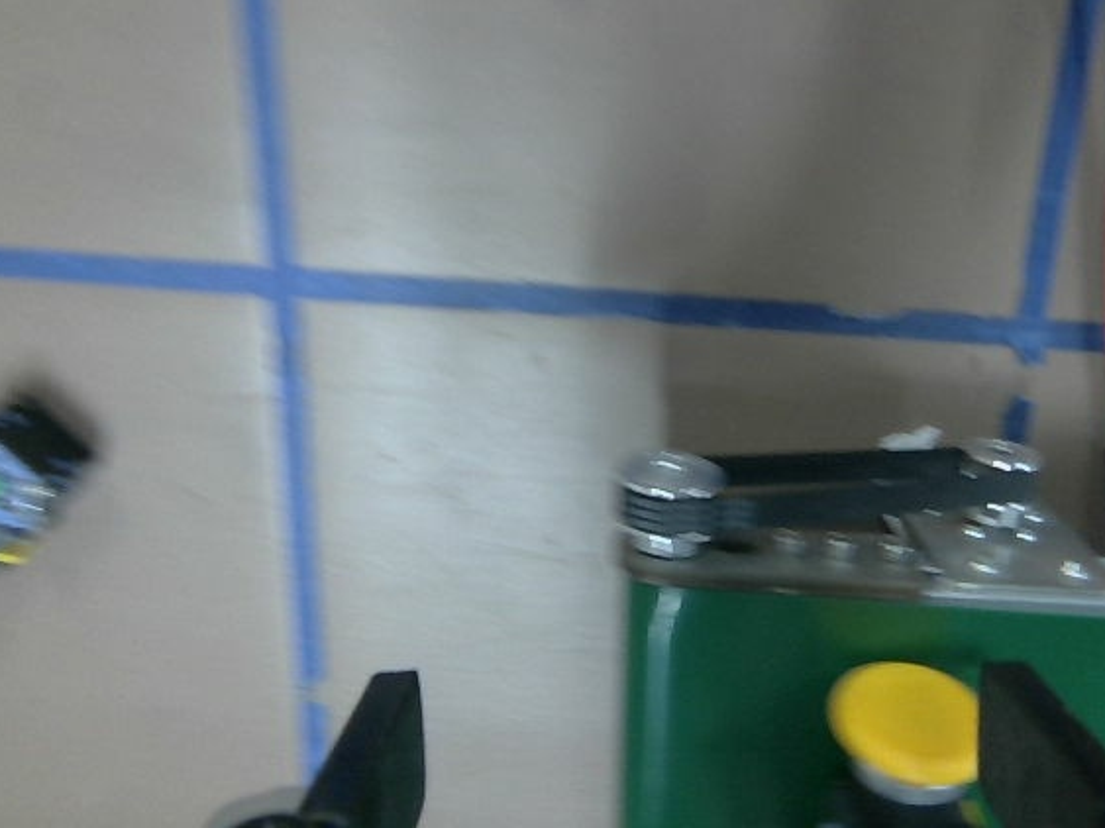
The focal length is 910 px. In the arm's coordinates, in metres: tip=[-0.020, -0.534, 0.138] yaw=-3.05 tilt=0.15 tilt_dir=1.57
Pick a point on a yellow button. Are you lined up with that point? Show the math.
Yellow button: pixel (901, 719)
Where the gripper would land: (675, 506)
Error right in the picture ≈ 0.058 m
Error up in the picture ≈ -0.055 m
Picture right, in the arm's axes = (cos(yaw), sin(yaw)) = (cos(-3.05), sin(-3.05)) = (-0.996, -0.091)
Picture up, in the arm's axes = (-sin(yaw), cos(yaw)) = (0.091, -0.996)
Move = error right * picture right + error up * picture up = 0.058 * (-0.996, -0.091) + (-0.055) * (0.091, -0.996) = (-0.063, 0.050) m
Goal = tip + move = (-0.020, -0.534) + (-0.063, 0.050) = (-0.083, -0.484) m
Length of the move = sqrt((-0.063)^2 + 0.050^2) = 0.080 m
Lined up (within 0.02 m)? 0.080 >= 0.02, so no
